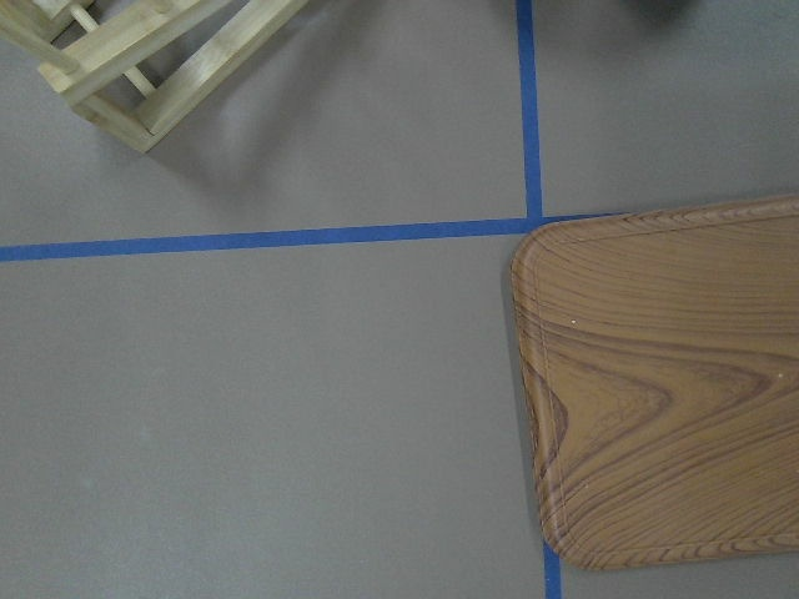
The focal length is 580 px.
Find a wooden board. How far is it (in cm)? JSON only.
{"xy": [658, 317], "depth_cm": 35.4}
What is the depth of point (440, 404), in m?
0.37
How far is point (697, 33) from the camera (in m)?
0.37
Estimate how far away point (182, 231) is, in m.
0.38
